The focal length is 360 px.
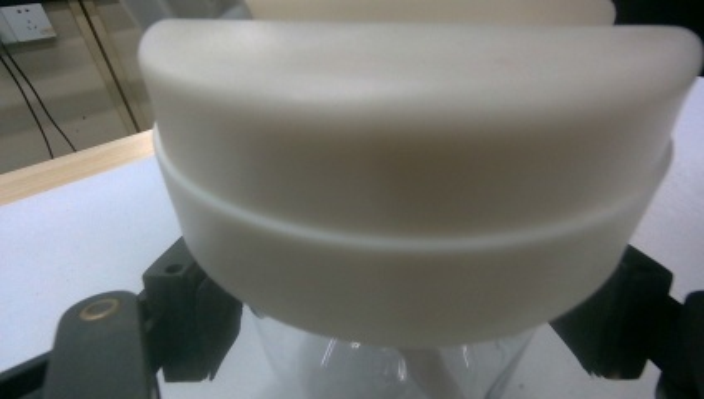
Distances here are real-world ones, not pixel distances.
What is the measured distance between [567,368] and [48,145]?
1388 millimetres

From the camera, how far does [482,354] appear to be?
13.1 cm

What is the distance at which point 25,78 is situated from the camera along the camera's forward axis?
38.59 inches

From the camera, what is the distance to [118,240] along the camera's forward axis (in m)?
0.191

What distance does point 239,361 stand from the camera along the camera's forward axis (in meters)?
0.133

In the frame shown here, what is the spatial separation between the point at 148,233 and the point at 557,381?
200mm

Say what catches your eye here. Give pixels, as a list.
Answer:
- white lid [415,182]

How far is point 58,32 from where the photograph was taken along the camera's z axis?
100.5cm

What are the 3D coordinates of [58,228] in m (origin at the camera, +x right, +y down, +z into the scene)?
(-0.166, 0.016, 0.202)

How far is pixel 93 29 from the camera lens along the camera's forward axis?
3.482 feet

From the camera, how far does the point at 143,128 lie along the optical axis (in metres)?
1.278

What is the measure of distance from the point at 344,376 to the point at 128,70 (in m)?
1.375

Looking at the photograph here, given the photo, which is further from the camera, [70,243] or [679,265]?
[70,243]

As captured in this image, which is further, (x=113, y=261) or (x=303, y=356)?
(x=113, y=261)

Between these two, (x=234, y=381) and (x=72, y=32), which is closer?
(x=234, y=381)

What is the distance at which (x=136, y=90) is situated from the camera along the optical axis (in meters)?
1.214

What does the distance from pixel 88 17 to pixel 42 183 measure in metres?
1.061

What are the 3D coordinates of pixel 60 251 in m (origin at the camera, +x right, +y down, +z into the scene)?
(-0.152, 0.027, 0.186)
